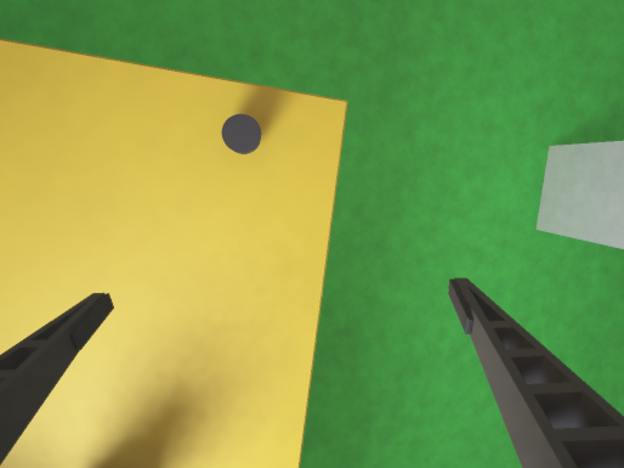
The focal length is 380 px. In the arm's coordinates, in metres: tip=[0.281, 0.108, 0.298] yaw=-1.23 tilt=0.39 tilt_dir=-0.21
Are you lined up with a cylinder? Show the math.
Cylinder: at (242, 134)
Where the gripper would land: (264, 205)
Error right in the image ≈ -0.016 m
Error up in the image ≈ 0.065 m
Image right, in the arm's axes = (cos(yaw), sin(yaw)) = (cos(-1.23), sin(-1.23)) = (0.334, -0.942)
Image up, in the arm's axes = (-sin(yaw), cos(yaw)) = (0.942, 0.334)
Move = error right * image right + error up * image up = -0.016 * (0.334, -0.942) + 0.065 * (0.942, 0.334) = (0.056, 0.037) m
Goal = tip + move = (0.281, 0.108) + (0.056, 0.037) = (0.337, 0.145) m
Length of the move = sqrt(0.056^2 + 0.037^2) = 0.067 m
Lined up (within 0.02 m)? 0.067 >= 0.02, so no
